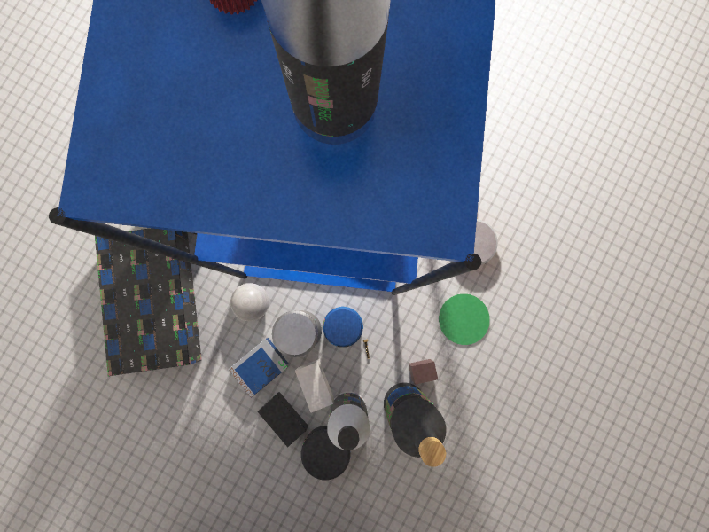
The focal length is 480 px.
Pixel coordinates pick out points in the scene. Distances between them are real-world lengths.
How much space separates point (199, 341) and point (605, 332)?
73.9 centimetres

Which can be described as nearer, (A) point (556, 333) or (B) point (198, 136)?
(B) point (198, 136)

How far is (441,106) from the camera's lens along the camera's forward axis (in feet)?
1.079

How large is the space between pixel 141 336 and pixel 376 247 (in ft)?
2.060

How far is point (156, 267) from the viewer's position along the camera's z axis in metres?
0.820

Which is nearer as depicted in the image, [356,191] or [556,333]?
[356,191]

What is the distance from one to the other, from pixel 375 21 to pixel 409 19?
0.491 ft

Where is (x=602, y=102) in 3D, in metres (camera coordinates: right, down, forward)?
(0.473, -0.312, 0.925)

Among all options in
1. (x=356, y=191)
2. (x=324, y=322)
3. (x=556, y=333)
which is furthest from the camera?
(x=556, y=333)

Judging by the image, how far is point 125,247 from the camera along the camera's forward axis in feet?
2.699

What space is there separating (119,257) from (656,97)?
3.375 ft

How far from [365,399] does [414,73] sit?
2.151 ft

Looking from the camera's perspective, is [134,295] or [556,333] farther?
[556,333]

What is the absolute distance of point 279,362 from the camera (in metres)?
0.845

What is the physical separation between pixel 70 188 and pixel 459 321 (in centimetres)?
69.3

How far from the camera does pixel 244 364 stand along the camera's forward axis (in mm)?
844

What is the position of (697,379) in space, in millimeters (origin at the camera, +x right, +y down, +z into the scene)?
(623, 205, 880)

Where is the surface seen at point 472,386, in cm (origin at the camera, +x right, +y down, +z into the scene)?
(21.4, 21.7, 87.5)

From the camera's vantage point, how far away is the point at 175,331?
811 mm

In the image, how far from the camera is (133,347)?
2.651 ft

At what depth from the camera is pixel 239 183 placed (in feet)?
1.059

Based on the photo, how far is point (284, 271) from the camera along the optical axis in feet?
2.886

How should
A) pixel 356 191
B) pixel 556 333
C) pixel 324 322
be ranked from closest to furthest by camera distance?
pixel 356 191 → pixel 324 322 → pixel 556 333
